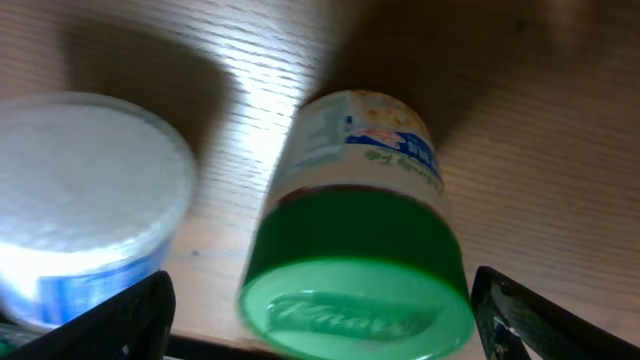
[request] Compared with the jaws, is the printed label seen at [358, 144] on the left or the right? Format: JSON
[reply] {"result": "right"}
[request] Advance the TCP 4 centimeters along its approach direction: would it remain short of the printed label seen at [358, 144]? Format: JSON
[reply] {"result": false}
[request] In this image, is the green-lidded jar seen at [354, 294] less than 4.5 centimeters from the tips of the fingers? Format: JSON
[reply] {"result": true}
